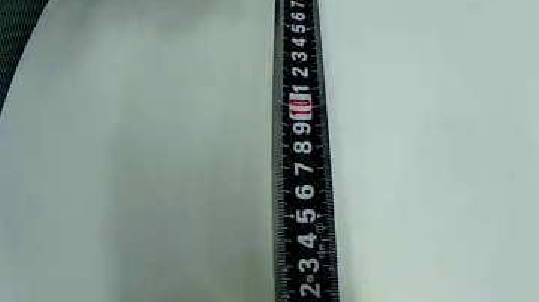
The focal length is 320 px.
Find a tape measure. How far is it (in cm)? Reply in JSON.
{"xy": [306, 248], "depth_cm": 11.4}
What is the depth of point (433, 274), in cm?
13.0
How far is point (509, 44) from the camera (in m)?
0.17
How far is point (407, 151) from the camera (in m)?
0.15
